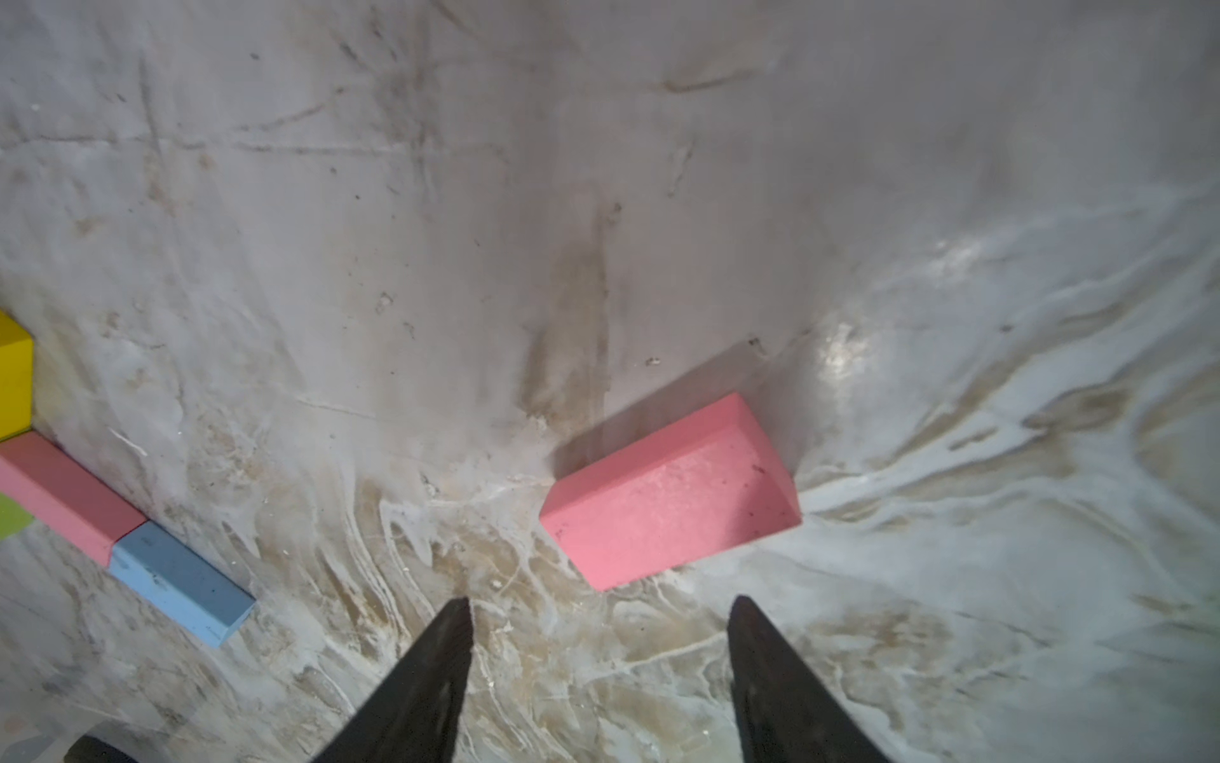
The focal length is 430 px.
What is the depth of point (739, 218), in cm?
8.6
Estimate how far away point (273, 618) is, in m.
0.215
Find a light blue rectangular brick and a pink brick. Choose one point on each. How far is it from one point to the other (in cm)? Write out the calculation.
Light blue rectangular brick: pixel (162, 570), depth ≈ 19.6 cm
Pink brick: pixel (692, 491), depth ≈ 9.8 cm
Difference in the image plane ≈ 22.9 cm
Depth difference = 19.6 - 9.8 = 9.8 cm
Straight-line distance = sqrt(difference in the image plane^2 + depth difference^2) = sqrt(22.9^2 + 9.8^2) = 24.9 cm
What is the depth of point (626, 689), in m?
0.165
